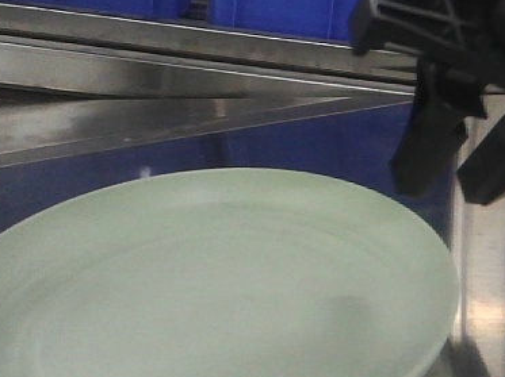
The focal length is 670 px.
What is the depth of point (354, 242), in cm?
36.5
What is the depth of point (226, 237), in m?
0.383
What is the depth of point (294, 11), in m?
0.698
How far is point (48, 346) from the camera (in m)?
0.291
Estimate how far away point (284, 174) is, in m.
0.397
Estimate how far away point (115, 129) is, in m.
0.660
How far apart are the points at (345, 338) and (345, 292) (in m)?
0.035
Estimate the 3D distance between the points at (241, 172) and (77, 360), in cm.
15.5
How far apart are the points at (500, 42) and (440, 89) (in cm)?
2.8
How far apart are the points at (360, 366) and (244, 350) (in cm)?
5.0
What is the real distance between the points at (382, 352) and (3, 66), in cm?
52.5
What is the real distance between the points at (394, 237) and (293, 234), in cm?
6.3
